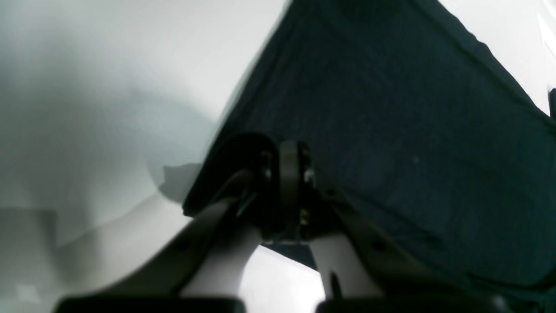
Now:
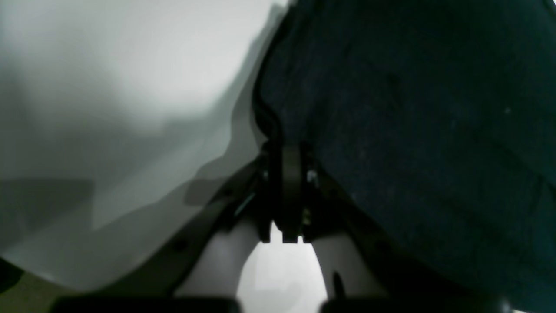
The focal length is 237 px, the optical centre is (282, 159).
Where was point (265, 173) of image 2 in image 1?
on the gripper
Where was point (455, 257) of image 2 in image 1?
out of view
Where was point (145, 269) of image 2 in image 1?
on the gripper
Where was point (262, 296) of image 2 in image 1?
out of view
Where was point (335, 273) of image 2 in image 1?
on the gripper
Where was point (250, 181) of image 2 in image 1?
on the gripper
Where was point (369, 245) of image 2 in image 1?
on the gripper
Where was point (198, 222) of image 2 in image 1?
on the gripper
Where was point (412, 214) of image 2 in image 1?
out of view
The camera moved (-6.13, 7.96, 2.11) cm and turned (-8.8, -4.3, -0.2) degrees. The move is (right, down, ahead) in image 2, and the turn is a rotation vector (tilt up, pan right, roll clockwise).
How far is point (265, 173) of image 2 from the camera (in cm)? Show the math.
In image 1: it moves with the camera, so can't triangulate
Depth by eye: about 9.6 cm
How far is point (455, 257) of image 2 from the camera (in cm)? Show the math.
In image 1: out of view, so can't triangulate
Depth by eye: about 15.9 cm
